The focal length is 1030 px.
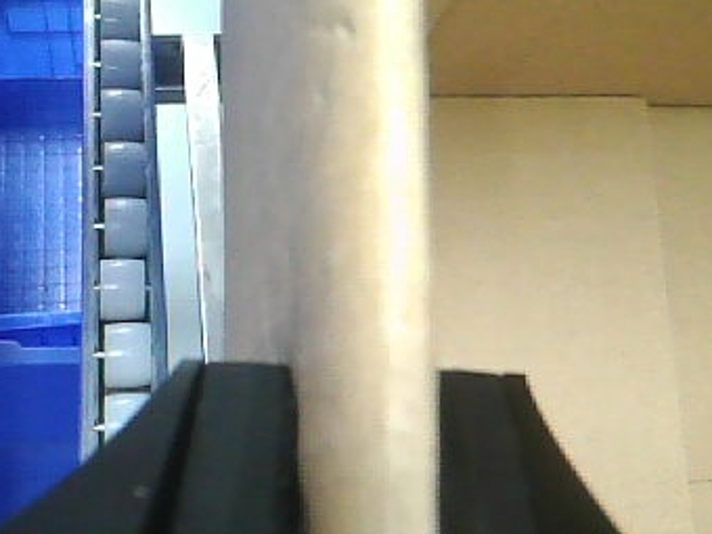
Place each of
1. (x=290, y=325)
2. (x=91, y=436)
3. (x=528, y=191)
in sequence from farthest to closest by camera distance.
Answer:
(x=91, y=436)
(x=528, y=191)
(x=290, y=325)

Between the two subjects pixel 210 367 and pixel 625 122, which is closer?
pixel 210 367

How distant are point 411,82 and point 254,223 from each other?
50 millimetres

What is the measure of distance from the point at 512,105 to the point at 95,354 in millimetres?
240

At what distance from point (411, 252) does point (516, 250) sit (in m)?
0.254

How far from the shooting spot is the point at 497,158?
0.351m

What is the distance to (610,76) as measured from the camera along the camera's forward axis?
0.343 m

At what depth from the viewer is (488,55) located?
1.051 ft

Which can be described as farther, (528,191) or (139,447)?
(528,191)

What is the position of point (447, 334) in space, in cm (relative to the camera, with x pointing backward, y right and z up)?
(-33.4, 2.9, -2.1)

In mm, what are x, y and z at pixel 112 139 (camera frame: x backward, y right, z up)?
(-546, -130, 68)

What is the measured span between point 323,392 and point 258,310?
3.7 centimetres

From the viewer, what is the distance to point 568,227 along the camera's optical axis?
1.145ft

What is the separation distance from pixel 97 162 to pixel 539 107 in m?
0.269

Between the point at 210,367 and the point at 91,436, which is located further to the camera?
the point at 91,436

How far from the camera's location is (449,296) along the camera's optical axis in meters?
0.339

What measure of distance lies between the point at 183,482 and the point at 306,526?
0.012 meters

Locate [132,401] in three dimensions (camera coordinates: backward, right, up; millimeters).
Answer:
(-481, -103, -62)

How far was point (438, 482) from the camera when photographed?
95 mm

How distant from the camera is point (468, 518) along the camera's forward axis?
9.1 centimetres

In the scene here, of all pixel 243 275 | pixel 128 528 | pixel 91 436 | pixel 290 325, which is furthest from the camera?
pixel 91 436

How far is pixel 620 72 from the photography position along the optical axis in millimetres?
339

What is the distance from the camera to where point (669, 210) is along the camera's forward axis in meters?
0.362
